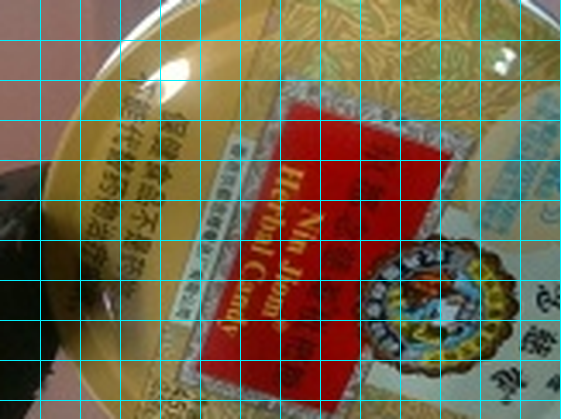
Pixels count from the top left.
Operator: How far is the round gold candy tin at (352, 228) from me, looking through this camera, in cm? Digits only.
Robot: 8.0
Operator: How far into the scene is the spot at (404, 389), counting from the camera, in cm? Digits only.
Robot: 8.6
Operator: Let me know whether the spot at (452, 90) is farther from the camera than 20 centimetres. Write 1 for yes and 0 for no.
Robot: 0
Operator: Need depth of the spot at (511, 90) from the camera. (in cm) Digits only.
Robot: 7.5
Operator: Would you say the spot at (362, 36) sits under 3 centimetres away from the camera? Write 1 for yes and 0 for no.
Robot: 0
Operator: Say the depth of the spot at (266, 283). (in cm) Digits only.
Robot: 8.2
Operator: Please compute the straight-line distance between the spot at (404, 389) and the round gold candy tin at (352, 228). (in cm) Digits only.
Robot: 2.0
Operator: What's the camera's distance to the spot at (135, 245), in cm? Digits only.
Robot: 8.2
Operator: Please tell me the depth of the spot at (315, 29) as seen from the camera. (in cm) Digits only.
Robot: 7.3
